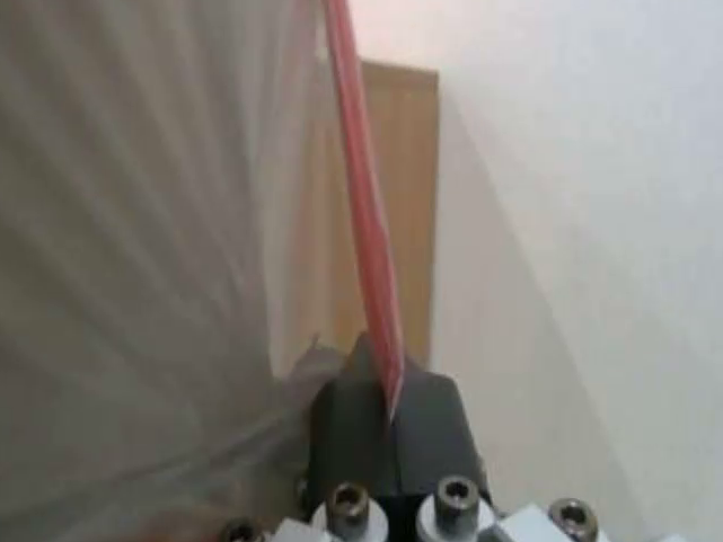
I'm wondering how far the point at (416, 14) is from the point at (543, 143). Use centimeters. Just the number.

17.2

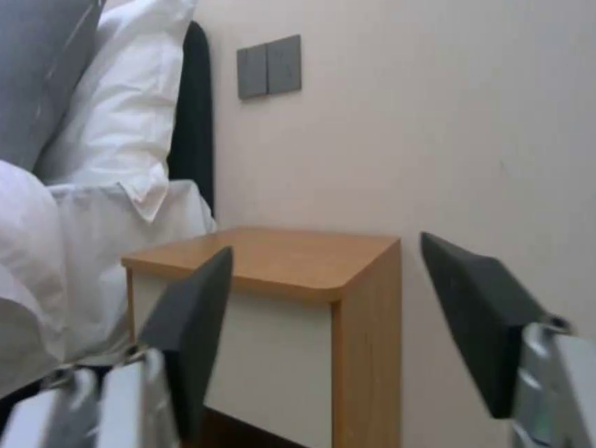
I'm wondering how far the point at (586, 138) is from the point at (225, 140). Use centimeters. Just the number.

71.9

